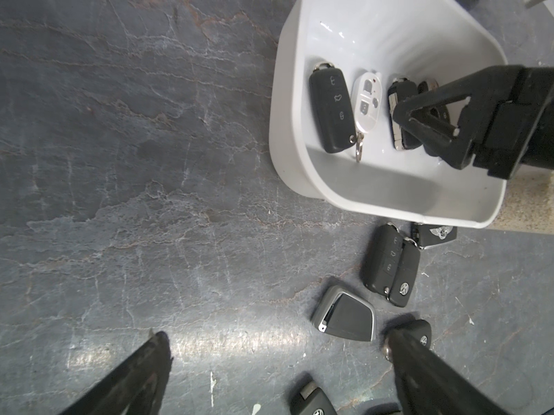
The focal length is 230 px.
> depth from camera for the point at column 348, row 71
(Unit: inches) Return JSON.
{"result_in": 8.5}
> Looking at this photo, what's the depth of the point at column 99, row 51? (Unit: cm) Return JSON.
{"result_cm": 14.2}
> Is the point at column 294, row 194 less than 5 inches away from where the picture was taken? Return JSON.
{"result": false}
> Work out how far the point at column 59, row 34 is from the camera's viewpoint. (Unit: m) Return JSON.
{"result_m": 0.134}
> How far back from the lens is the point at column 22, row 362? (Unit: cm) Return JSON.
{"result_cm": 13.0}
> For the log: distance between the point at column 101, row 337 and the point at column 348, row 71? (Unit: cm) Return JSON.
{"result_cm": 27.2}
